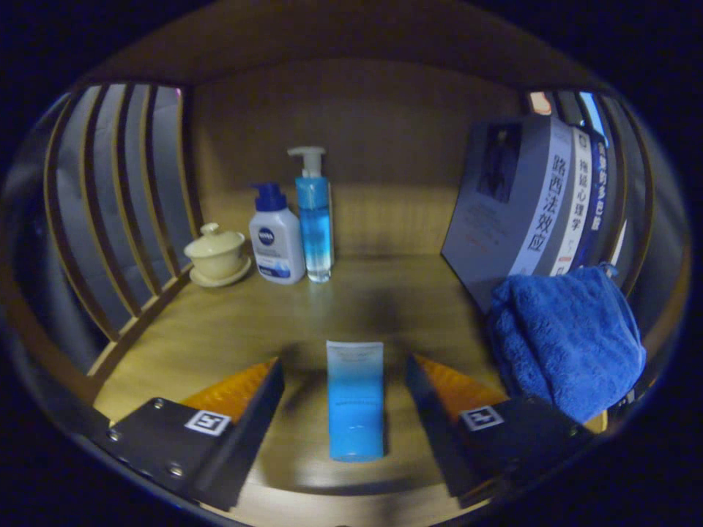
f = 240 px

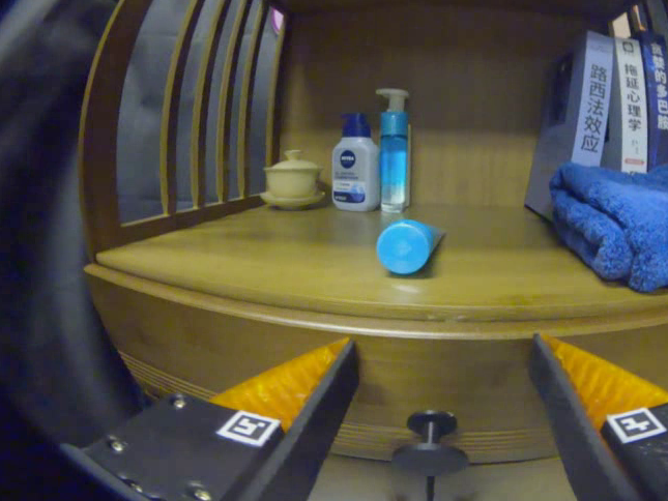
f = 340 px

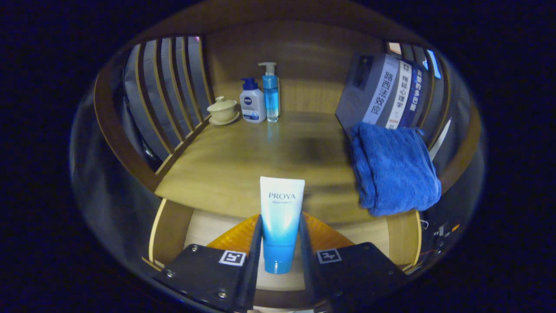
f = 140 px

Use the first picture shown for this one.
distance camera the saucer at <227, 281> 0.280 meters.
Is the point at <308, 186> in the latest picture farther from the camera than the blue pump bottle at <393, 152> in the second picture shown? No.
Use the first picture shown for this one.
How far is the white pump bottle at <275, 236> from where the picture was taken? 0.262 meters.
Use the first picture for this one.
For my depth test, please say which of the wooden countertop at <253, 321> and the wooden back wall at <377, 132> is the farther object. The wooden back wall.
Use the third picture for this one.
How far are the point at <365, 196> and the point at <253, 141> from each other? 0.250 meters.
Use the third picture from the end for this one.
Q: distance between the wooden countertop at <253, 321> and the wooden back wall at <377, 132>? 0.315 meters.
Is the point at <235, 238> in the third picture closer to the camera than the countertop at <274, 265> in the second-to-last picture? Yes.
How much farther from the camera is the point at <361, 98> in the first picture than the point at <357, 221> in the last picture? 0.086 meters.
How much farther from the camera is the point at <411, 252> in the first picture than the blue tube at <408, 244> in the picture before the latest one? 0.192 meters.
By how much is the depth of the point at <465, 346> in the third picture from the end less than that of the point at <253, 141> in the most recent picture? 0.109 meters.
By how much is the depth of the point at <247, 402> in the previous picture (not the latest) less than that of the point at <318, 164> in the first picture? 0.157 meters.
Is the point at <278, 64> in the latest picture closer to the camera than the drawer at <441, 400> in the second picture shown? No.
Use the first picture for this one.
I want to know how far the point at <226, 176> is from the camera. 0.305 meters.
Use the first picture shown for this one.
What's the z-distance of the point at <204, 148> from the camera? 0.275 meters.
